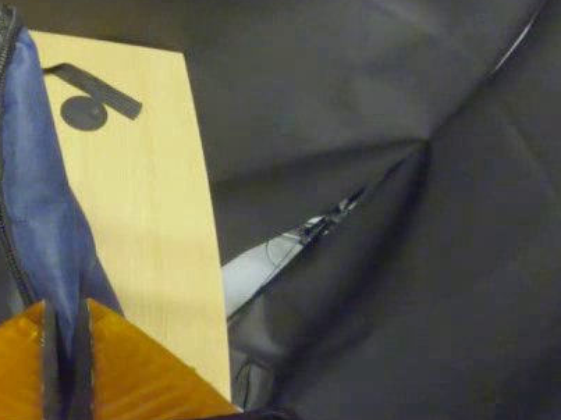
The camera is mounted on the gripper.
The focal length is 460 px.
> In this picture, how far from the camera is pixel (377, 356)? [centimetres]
roughly 81.0 centimetres
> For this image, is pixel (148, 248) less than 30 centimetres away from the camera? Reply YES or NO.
NO
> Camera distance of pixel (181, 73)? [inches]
roughly 23.7 inches
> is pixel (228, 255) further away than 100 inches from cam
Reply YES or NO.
NO
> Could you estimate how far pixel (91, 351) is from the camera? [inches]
roughly 4.3 inches
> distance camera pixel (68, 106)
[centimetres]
roughly 47.5 centimetres
